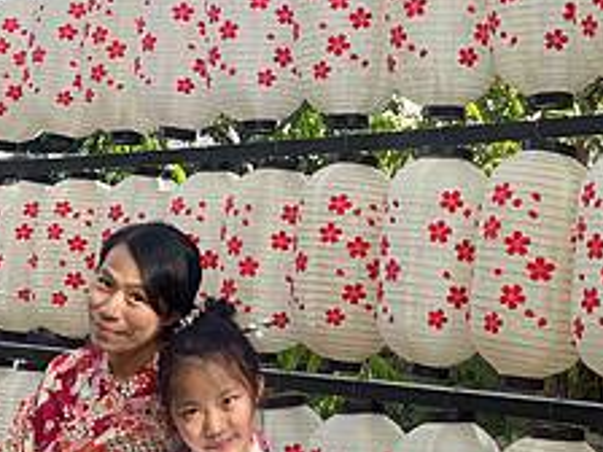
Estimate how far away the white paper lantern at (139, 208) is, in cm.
433.2
